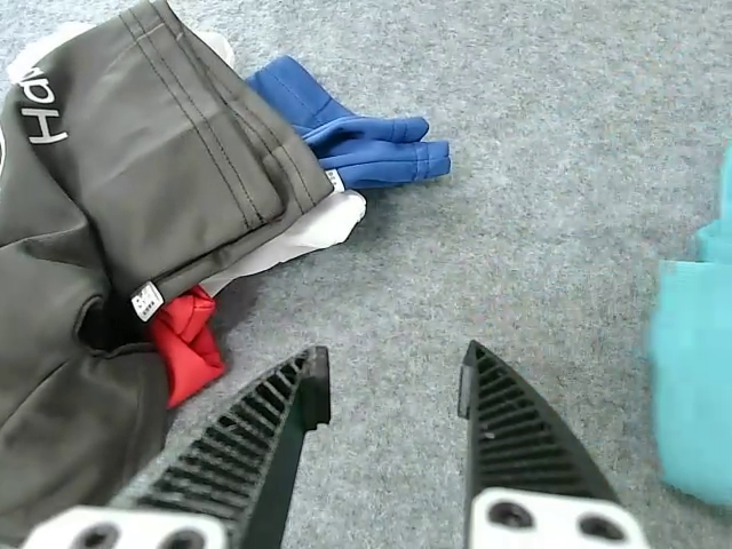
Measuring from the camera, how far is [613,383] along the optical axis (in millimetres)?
251

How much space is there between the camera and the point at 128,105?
255 mm

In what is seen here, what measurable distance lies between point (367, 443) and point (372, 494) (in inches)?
0.89

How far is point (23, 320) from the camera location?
197 mm

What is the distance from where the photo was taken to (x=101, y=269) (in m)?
0.230

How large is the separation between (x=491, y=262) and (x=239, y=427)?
20.3 centimetres

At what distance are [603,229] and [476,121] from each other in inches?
3.71

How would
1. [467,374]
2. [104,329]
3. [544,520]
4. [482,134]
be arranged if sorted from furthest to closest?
[482,134] > [104,329] > [467,374] > [544,520]

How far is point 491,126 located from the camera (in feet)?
1.003

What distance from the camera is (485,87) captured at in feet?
1.039

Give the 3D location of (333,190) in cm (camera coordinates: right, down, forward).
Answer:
(-0.9, -3.6, 23.7)

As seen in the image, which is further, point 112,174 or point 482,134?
point 482,134

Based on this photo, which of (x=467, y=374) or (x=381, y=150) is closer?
(x=467, y=374)

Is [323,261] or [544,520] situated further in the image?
[323,261]

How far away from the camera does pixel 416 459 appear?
0.246 m

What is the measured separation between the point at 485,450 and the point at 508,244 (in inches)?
7.95

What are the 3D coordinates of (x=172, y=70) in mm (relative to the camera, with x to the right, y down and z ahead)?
(-91, -100, 261)

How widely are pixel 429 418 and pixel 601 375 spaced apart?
85mm

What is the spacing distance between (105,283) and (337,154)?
0.121m

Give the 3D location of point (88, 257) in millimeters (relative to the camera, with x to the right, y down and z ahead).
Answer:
(-115, -5, 226)

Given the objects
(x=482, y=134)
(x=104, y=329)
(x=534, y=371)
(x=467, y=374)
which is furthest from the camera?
(x=482, y=134)

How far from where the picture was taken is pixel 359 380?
10.25 inches

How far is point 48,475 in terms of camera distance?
21.6cm
